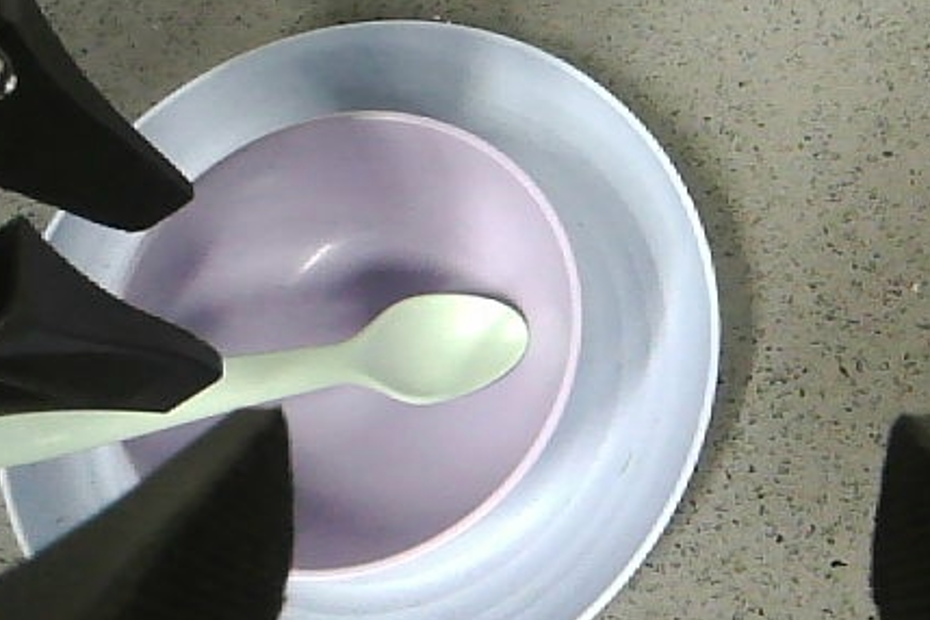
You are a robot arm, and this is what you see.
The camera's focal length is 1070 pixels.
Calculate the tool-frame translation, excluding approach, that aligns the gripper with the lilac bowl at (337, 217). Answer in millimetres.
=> left 82, down 56
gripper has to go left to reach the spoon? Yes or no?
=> Yes.
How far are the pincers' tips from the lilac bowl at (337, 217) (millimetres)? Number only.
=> 247
